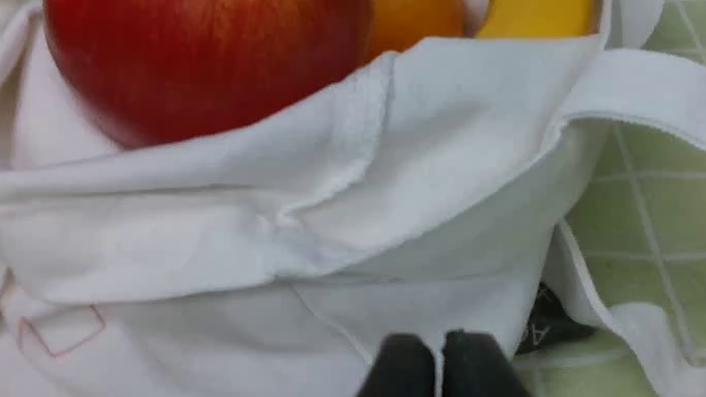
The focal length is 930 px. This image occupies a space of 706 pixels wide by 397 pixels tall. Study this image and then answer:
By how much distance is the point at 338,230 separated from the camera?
0.760ft

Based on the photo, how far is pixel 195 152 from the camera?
0.217m

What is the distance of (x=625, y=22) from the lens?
0.362m

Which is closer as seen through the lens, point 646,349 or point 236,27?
point 236,27

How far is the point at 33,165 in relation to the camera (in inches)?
9.35

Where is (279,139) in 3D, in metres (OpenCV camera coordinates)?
(-0.017, -0.014, 0.219)

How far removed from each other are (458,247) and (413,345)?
0.425 feet

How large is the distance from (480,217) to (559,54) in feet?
0.181

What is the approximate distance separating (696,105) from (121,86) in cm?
13.5

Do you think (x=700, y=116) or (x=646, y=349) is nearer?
(x=700, y=116)

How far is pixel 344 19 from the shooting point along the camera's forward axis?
0.752 feet

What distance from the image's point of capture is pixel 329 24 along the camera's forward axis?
224 millimetres

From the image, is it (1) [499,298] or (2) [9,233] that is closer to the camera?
(2) [9,233]

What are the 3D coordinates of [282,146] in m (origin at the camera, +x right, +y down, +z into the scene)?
(-0.016, -0.012, 0.220)

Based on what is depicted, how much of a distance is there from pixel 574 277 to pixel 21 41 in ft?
0.553

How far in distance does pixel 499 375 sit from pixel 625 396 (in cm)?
19.3

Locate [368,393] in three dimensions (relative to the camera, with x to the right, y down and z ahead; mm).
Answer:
(2, 20, 98)

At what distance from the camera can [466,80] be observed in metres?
0.236

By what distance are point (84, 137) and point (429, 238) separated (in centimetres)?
9.1

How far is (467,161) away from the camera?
23.8cm

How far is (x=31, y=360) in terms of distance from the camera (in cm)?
24.1
